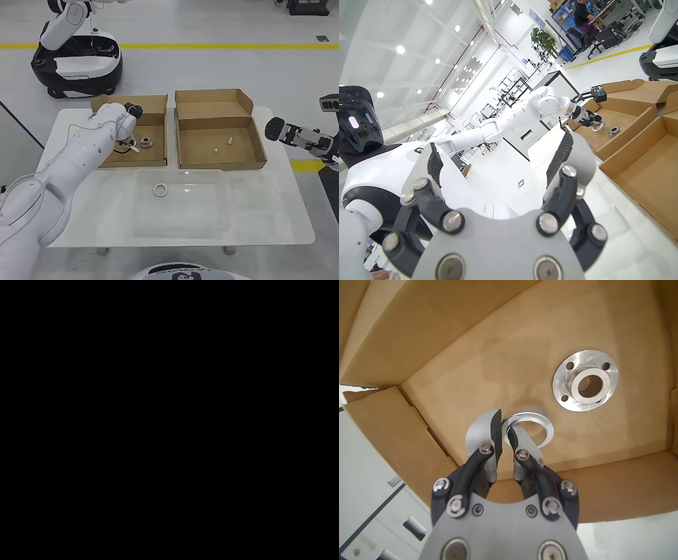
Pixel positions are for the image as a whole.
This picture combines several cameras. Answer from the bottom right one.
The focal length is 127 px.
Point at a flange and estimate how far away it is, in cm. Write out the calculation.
Position in the image: (564, 380)
Opposite edges: (573, 353), (597, 407)
Apparent size = sqrt((597 - 573)^2 + (407 - 353)^2) = 59 px
Real size ≈ 5.6 cm
Distance from the camera = focal length * real size / apparent size = 127 * 5.6 / 59 = 12.1 cm
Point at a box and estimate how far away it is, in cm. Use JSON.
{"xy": [487, 354], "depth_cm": 13.1}
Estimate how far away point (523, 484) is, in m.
0.089
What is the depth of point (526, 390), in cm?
13.7
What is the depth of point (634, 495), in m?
0.111
